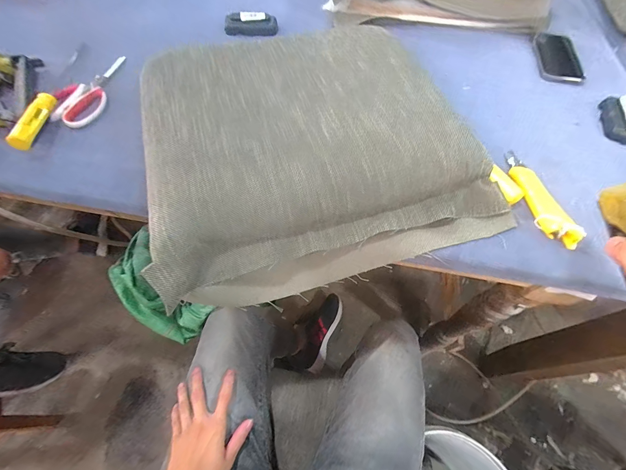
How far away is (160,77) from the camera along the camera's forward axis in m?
0.43

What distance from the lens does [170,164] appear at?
34.6cm

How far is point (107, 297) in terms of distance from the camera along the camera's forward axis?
42.80 inches

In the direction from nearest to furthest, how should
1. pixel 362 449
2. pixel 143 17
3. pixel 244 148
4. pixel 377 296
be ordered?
1. pixel 244 148
2. pixel 362 449
3. pixel 143 17
4. pixel 377 296

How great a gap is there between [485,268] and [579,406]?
111.2cm

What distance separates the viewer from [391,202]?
1.263 ft

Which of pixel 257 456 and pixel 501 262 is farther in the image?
pixel 257 456

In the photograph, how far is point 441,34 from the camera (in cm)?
66.9

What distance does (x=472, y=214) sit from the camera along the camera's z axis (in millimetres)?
403

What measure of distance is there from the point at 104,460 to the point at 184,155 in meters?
1.03

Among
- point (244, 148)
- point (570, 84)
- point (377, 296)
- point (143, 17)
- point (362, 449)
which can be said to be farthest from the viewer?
point (377, 296)

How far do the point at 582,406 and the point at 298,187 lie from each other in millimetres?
1334

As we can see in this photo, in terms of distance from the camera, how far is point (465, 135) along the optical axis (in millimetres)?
399

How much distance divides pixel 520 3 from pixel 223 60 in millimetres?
653

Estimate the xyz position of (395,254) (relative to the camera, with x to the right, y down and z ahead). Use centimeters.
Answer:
(10.6, 2.5, 38.4)

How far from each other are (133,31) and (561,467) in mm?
1663

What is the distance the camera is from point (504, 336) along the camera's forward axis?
112.3 centimetres

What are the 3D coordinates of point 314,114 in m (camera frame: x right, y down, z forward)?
(0.001, -0.165, 0.410)

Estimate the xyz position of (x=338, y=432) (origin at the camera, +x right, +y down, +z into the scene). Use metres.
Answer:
(0.041, 0.325, 0.492)

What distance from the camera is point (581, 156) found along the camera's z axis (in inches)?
19.27

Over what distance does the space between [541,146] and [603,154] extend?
0.10 metres

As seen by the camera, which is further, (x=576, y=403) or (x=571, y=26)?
(x=576, y=403)
